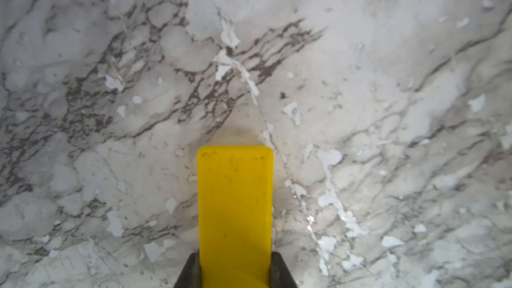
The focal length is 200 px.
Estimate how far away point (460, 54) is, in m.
0.082
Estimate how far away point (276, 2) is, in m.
0.083
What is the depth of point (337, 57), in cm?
8.5
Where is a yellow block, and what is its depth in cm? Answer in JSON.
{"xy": [235, 169], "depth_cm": 7.5}
